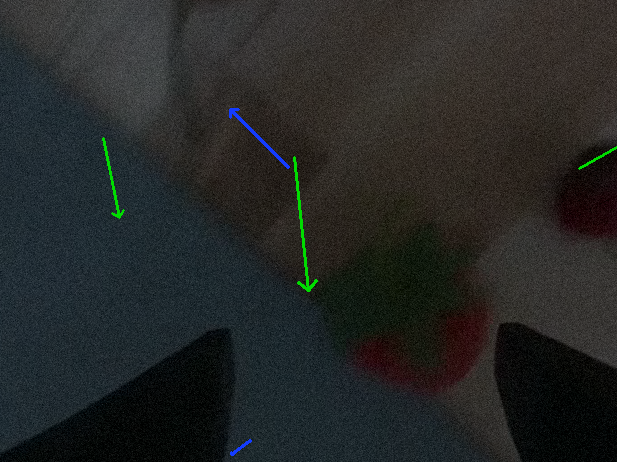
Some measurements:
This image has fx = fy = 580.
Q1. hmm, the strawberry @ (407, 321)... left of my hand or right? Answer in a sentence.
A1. Horizontally, the strawberry @ (407, 321) is offset from the gripper to the right.

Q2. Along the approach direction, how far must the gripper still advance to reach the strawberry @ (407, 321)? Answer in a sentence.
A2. Looking down the gripper's axis, the fingertips are behind the strawberry @ (407, 321) by 0.024 m.

